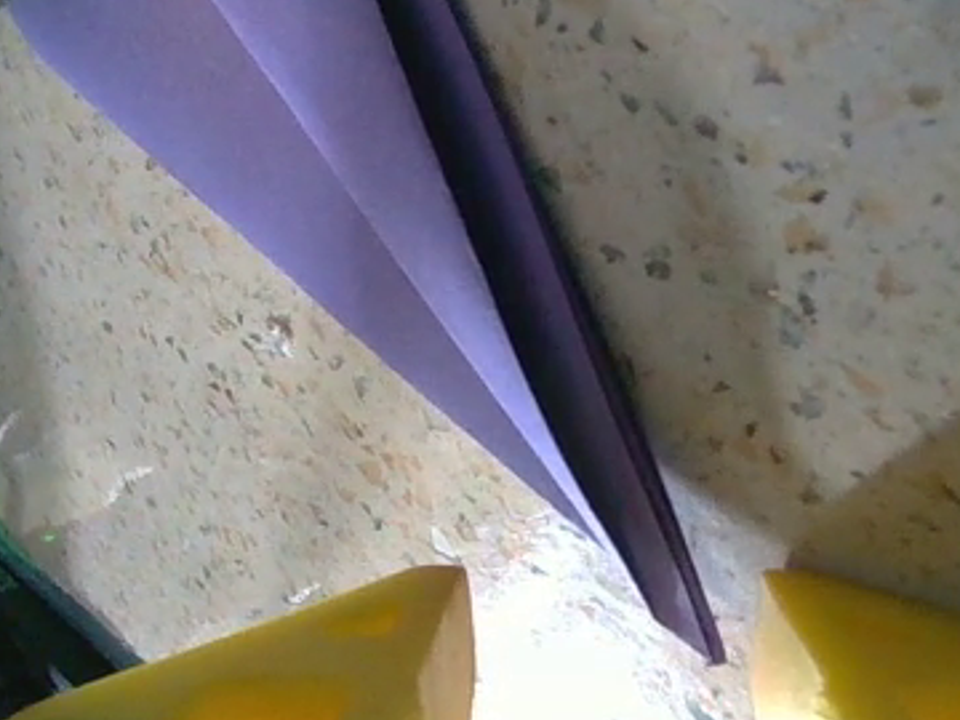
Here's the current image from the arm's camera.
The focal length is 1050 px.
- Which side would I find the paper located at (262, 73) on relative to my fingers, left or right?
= left
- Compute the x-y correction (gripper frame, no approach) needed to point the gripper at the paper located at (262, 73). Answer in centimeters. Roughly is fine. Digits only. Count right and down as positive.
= (-4, -4)
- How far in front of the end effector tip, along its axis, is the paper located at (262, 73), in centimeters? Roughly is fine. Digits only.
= 4
